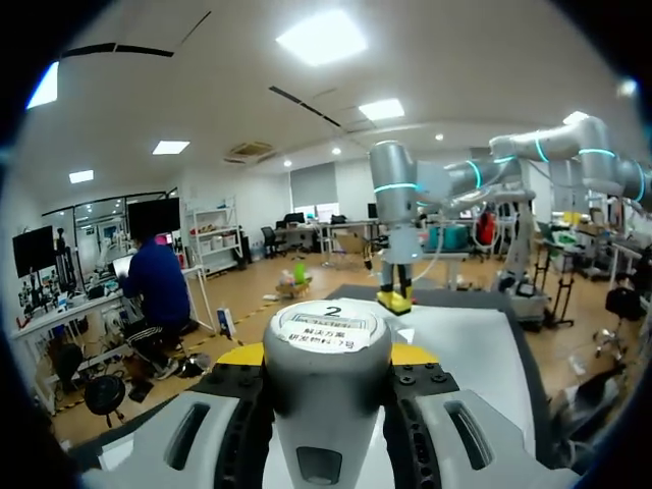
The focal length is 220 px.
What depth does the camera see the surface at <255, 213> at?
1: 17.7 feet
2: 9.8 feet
1
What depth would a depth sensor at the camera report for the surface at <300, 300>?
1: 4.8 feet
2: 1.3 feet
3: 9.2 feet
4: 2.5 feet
3
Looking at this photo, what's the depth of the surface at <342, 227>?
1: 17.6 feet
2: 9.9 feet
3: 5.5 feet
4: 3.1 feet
1
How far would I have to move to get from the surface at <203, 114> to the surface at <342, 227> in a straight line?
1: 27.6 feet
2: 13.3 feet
2
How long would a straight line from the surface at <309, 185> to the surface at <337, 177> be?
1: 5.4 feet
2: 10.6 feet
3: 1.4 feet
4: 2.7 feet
4
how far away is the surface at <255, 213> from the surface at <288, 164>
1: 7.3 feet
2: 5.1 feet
2
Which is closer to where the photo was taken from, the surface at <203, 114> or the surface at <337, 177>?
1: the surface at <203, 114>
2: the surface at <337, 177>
1
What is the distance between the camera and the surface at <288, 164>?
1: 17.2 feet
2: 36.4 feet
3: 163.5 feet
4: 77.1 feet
1
